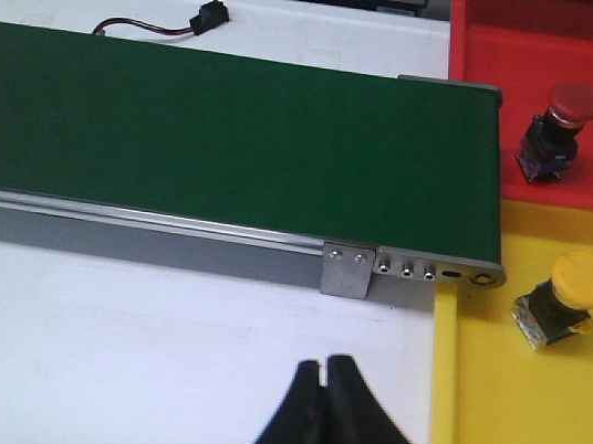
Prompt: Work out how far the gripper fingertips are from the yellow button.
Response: 26.0 centimetres

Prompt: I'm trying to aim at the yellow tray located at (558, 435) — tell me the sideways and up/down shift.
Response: right: 14.6 centimetres, then down: 16.2 centimetres

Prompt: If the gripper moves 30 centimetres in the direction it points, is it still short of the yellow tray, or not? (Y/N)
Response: N

